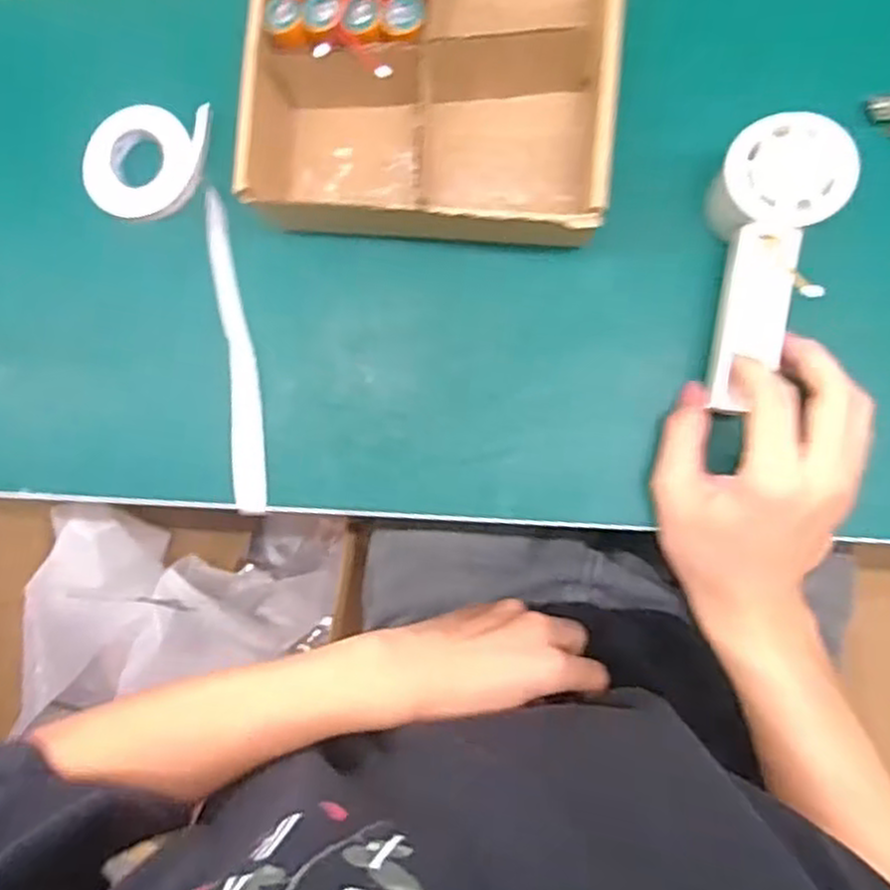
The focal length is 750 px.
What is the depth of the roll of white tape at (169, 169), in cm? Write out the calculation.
Edges: (81, 162), (205, 162)
True size ~ 8.1 cm
Size in the image = 205 - 81 = 124 px
Depth = focal length * true size / size in the image = 750 * 8.1 / 124 = 49.0 cm
